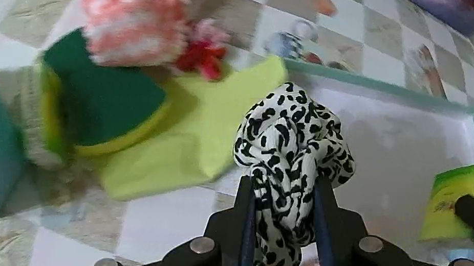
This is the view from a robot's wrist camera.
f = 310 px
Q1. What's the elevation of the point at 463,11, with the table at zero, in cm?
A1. 3.3 centimetres

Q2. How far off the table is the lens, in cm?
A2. 23.1 centimetres

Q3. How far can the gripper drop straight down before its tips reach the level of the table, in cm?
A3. 10.7 centimetres

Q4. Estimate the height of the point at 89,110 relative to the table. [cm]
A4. 2.9 centimetres

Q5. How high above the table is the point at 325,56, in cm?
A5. 0.0 centimetres

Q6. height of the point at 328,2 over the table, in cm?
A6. 0.0 centimetres

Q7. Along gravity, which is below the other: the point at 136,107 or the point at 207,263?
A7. the point at 136,107

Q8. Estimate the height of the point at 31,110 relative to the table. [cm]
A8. 4.6 centimetres

